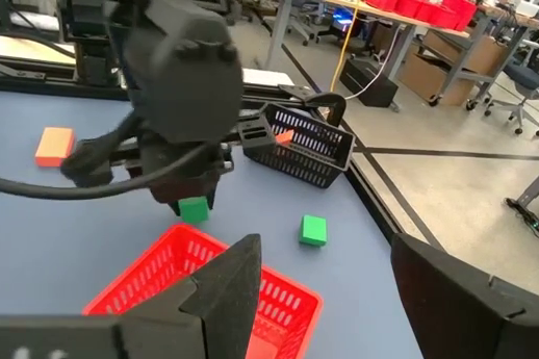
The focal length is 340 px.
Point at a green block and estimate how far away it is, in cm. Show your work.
Pixel: (314, 224)
Edge pixels: (313, 216), (313, 245)
Span in the image = 245 − 216 = 29 px
True span ≈ 3.5 cm
Distance = focal length × true span / span in the image = 340 × 3.5 / 29 = 41.0 cm
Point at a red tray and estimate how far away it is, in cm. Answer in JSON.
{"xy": [184, 249], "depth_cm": 31.5}
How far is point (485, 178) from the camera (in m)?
2.497
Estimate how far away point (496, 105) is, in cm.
360.4
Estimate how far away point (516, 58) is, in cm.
337.8
